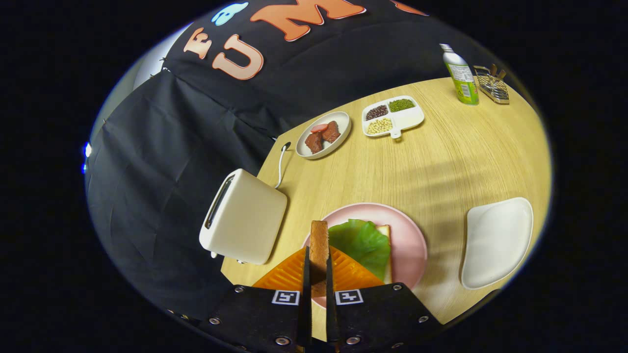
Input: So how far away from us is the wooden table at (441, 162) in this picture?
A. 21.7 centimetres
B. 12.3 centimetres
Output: A
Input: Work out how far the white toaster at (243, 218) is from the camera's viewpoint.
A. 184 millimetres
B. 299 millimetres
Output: B
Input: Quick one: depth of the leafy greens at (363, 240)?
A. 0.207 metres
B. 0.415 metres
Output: A
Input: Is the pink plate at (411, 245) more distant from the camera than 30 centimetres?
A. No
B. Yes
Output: A
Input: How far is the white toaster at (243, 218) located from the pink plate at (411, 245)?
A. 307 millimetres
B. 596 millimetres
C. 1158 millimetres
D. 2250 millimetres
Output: A
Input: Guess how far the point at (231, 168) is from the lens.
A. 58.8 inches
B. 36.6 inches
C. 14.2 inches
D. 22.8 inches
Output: B
